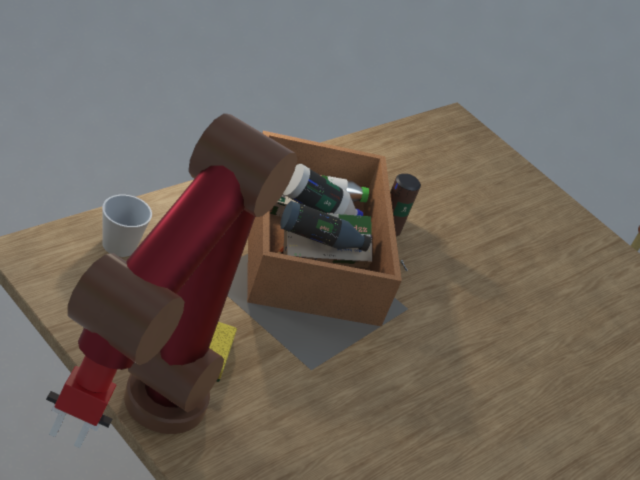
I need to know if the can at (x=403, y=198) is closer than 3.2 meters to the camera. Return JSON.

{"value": true}

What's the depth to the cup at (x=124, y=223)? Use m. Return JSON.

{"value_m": 2.21}

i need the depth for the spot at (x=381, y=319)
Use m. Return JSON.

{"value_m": 2.22}

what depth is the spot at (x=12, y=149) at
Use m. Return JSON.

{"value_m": 3.73}

